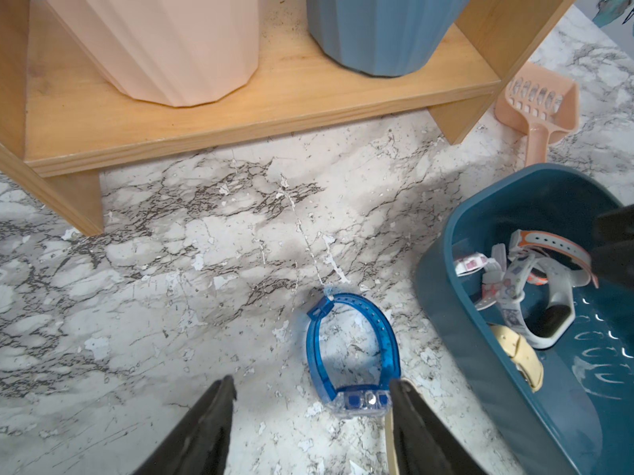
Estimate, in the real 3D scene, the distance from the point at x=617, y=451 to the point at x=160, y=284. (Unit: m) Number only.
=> 0.35
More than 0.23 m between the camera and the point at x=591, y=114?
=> yes
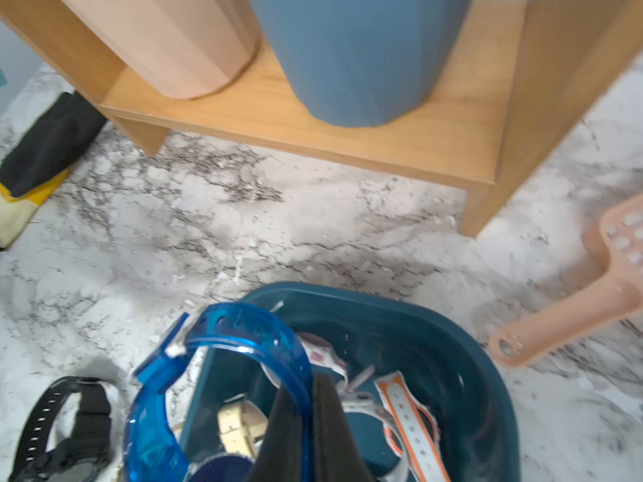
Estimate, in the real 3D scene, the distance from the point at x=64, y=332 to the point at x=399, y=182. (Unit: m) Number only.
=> 0.36
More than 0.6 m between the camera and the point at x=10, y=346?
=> no
